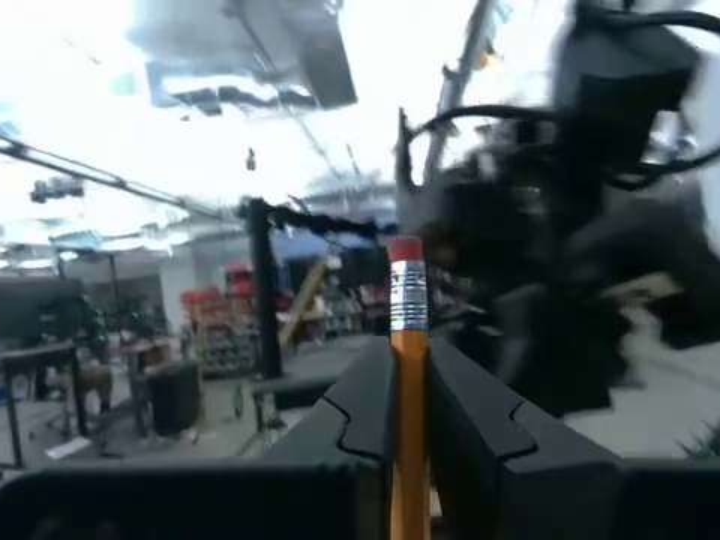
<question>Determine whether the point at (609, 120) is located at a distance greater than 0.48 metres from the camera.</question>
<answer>No.</answer>
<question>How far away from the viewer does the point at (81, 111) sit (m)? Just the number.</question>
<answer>4.16</answer>
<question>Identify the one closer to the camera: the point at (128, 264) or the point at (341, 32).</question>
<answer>point at (341, 32)</answer>
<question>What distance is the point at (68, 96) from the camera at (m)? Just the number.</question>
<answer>4.00</answer>
